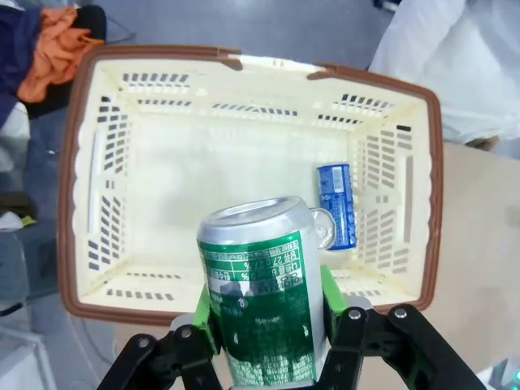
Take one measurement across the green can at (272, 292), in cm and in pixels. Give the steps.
True span ≈ 4.9 cm
Opposite edges: (208, 299), (322, 288)
Apparent span = √((322 - 208)² + (299 - 288)²) = 115 px
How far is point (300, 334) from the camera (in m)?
0.110
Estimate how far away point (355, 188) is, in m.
0.449
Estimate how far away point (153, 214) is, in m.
0.412
